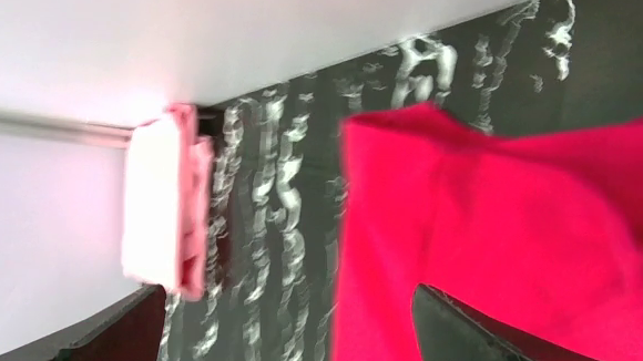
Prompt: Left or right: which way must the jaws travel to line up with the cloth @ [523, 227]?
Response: right

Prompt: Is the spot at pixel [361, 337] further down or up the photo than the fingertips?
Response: down

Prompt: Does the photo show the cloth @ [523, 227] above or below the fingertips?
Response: above

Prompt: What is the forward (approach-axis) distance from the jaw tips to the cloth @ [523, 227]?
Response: roughly 63 mm

